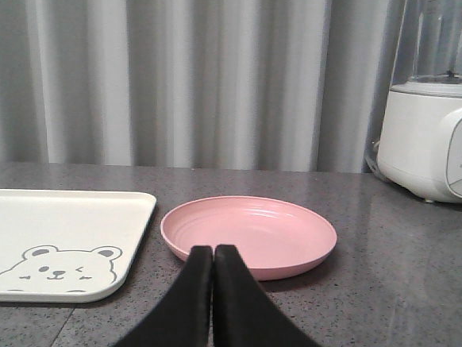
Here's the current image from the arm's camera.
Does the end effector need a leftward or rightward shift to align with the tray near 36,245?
left

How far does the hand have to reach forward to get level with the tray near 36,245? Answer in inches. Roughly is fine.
11 in

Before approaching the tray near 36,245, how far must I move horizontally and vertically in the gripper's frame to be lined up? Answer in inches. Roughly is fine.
8 in left and 6 in down

